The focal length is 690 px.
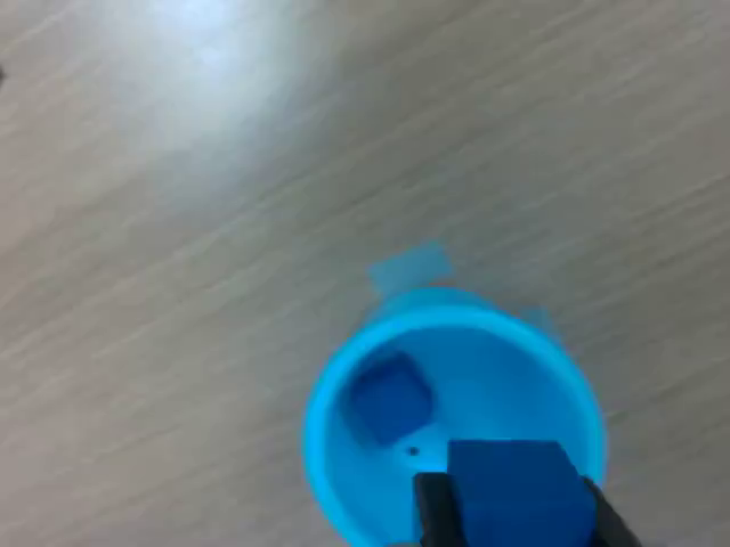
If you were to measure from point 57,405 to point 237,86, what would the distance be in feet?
0.543

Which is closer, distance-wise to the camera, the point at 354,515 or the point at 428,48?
the point at 354,515

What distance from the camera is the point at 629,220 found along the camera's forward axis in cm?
29.0

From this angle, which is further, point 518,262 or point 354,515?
point 518,262

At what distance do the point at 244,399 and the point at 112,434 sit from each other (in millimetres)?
64

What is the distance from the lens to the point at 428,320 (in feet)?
0.757

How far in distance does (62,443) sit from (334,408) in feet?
0.483

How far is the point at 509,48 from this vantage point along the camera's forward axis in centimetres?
27.9

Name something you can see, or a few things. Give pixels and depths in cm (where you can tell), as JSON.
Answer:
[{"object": "open blue cup", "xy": [502, 366], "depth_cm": 29.6}, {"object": "dark blue cube", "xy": [514, 484]}]

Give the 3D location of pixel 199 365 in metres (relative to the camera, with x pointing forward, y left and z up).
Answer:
(0.312, 0.074, -0.040)

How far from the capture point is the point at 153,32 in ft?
0.934

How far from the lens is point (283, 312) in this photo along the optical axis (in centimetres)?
30.5

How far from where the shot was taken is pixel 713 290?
29.3 centimetres

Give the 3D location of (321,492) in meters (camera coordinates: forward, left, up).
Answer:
(0.250, 0.015, -0.078)

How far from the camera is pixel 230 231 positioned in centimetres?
30.0

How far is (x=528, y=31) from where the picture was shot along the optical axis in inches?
10.91

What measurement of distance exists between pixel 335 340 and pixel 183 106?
0.118 m

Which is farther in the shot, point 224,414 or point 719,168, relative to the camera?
point 224,414
